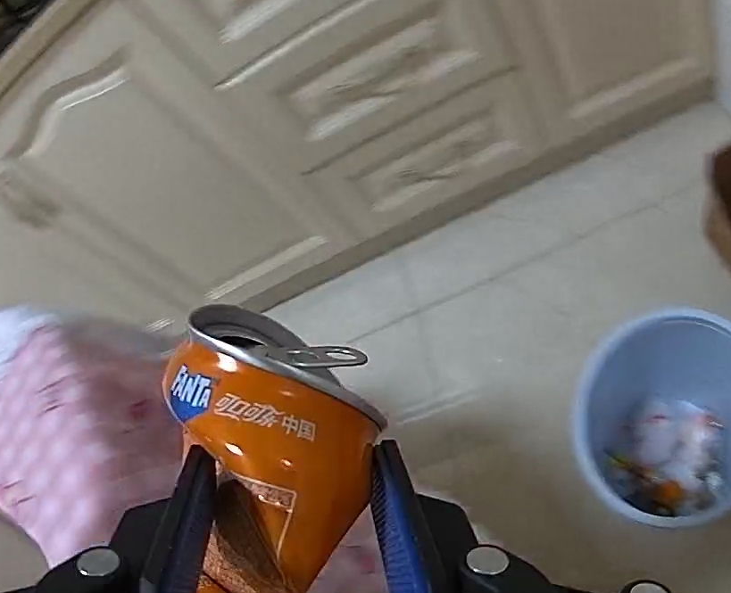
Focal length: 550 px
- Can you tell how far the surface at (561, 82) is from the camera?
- about 84.6 cm
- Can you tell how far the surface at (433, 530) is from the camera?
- about 9.1 cm
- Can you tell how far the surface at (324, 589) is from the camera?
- about 29.5 cm
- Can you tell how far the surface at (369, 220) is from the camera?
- about 104.8 cm
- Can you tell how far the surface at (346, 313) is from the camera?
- about 113.3 cm
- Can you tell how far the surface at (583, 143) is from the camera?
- about 97.5 cm
